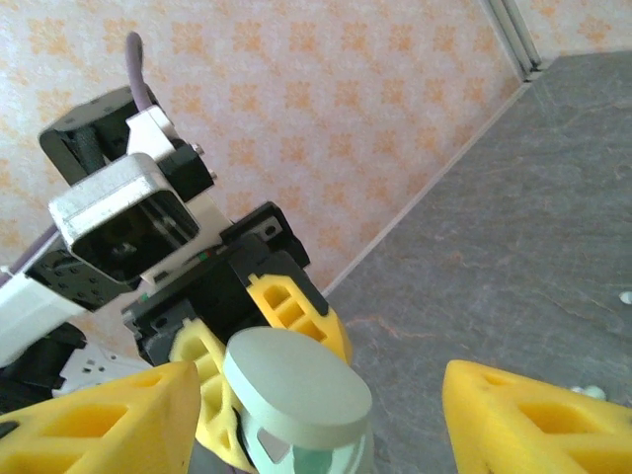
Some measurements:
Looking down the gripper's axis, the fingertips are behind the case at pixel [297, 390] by 20 millimetres.
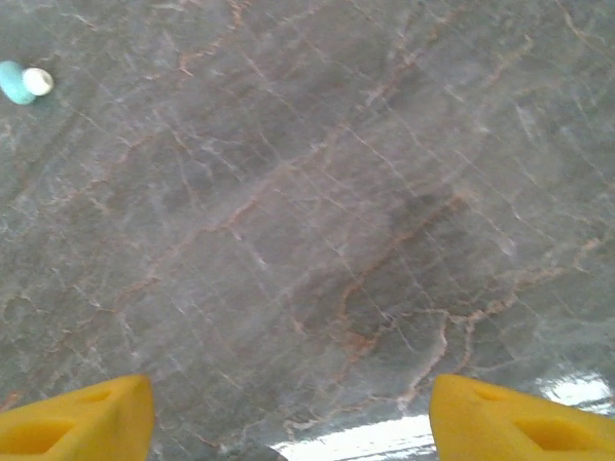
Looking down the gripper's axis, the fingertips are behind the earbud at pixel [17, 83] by 135 millimetres.
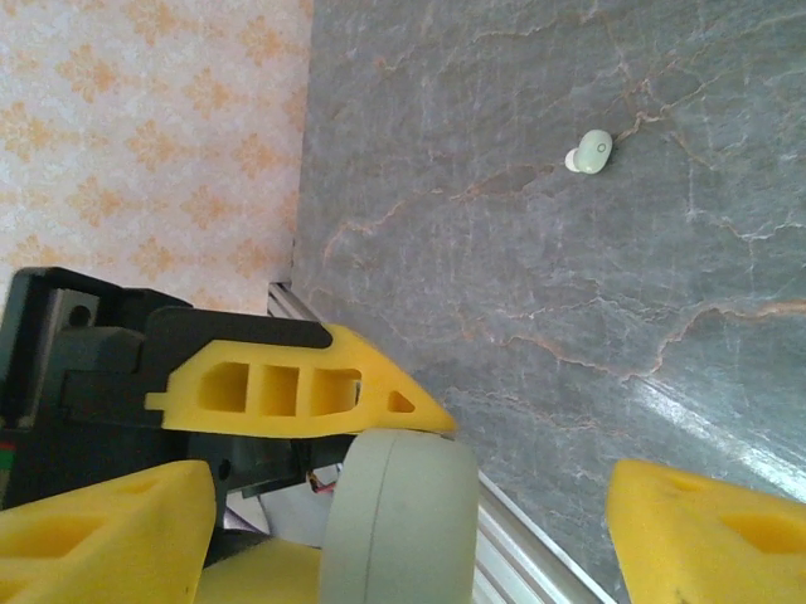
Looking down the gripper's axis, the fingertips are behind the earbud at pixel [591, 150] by 182 millimetres.
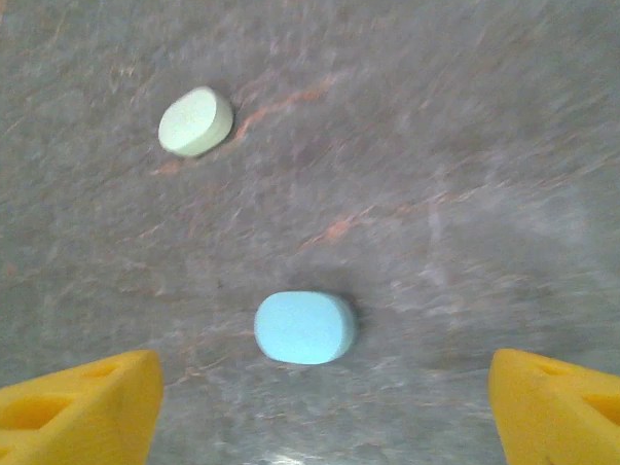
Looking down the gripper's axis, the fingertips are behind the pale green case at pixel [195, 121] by 228 millimetres.
